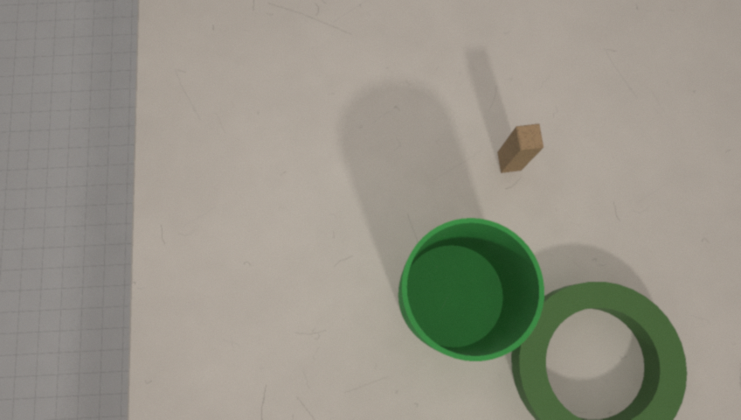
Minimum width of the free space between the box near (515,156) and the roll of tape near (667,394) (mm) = 90
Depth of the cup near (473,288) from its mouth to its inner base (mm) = 89
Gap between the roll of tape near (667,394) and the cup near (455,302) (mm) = 12
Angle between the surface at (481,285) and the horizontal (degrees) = 0
